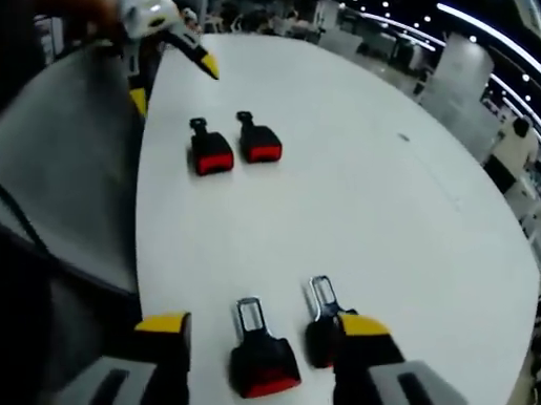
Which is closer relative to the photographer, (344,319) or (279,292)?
(344,319)

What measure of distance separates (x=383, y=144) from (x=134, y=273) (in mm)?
517

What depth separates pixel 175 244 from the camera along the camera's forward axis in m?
0.214

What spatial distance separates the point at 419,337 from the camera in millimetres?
185

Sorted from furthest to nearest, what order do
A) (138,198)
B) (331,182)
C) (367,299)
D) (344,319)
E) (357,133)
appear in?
(357,133)
(331,182)
(138,198)
(367,299)
(344,319)

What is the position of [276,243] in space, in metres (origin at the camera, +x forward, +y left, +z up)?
(0.237, -0.007, -0.045)

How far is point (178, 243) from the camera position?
8.48 inches

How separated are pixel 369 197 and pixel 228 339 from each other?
27.1 cm

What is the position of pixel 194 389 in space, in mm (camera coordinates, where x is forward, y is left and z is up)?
(128, 60, -156)

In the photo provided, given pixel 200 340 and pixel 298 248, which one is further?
pixel 298 248

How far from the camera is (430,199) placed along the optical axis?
355mm

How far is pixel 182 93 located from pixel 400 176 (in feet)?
1.652

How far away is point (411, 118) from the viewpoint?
66.8 centimetres

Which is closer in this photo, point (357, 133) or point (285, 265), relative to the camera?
point (285, 265)

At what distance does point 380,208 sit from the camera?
30.6 centimetres

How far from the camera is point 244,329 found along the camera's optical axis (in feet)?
0.536

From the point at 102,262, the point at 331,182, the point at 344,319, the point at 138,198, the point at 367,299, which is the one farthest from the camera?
the point at 331,182

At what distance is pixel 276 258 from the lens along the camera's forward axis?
22.6 centimetres

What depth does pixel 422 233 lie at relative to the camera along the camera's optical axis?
0.292m

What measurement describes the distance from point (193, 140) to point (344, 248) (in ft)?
0.794

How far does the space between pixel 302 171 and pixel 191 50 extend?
24.1 centimetres

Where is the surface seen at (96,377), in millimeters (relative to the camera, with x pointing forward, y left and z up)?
(37, 55, -55)
